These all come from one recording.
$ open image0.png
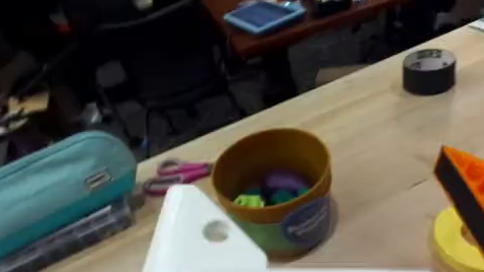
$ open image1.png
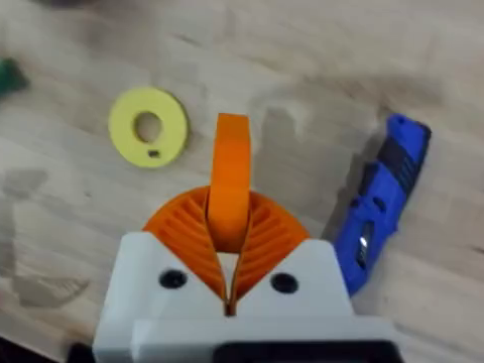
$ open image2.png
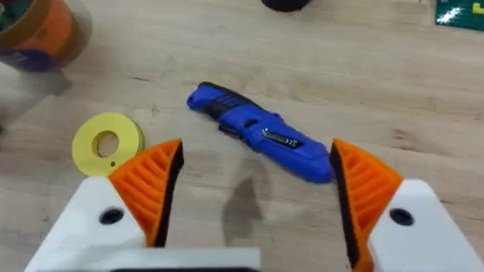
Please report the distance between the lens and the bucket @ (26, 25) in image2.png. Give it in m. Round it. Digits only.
0.4
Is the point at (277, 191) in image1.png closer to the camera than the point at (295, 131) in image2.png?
no
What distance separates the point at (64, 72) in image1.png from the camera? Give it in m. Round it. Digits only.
0.4
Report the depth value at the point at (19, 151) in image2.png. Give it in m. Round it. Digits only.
0.4
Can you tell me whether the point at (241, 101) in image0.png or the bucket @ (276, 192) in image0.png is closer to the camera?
bucket @ (276, 192) in image0.png
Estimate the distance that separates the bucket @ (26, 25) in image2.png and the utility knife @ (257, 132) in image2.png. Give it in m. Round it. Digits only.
0.3
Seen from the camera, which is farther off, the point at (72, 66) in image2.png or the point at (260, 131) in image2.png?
point at (72, 66) in image2.png
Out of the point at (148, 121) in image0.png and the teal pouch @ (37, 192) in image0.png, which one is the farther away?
point at (148, 121) in image0.png
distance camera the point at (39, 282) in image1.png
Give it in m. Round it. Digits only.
0.5
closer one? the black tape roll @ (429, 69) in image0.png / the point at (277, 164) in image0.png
point at (277, 164) in image0.png
